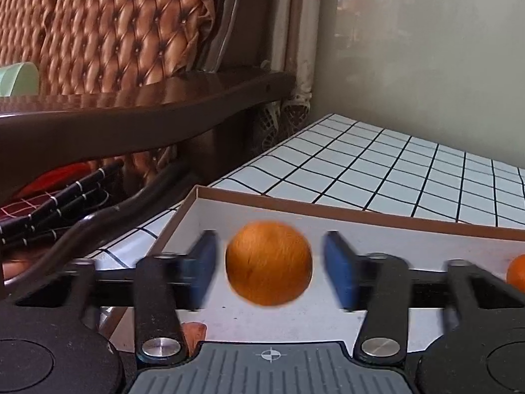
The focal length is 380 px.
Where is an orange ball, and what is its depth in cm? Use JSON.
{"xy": [267, 258], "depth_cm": 12.7}
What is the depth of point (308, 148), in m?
0.483
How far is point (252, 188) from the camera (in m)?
0.372
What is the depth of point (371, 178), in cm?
42.0
